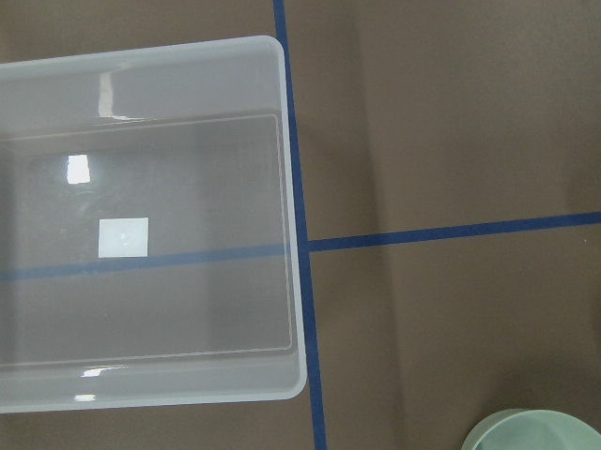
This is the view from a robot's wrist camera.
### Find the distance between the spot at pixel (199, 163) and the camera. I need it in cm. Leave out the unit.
39.2

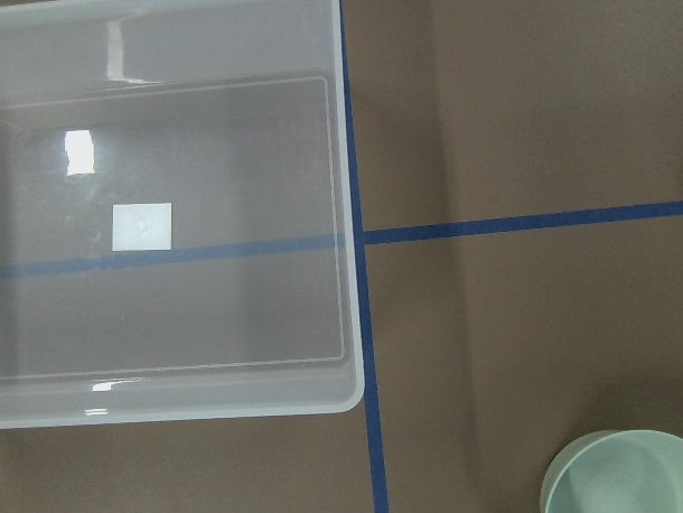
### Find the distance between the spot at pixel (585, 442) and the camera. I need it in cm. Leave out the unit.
33.5

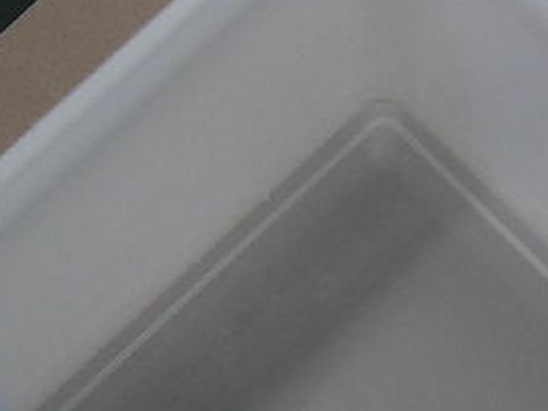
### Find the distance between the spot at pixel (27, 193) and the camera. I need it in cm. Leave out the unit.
17.1

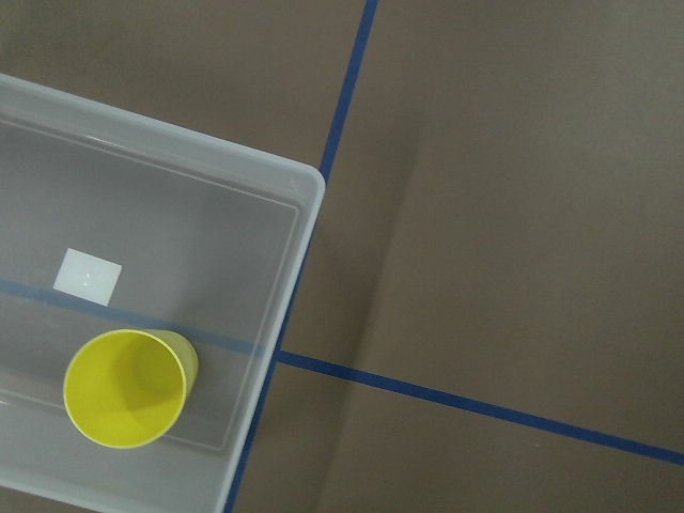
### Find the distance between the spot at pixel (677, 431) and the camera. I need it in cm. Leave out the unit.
42.9

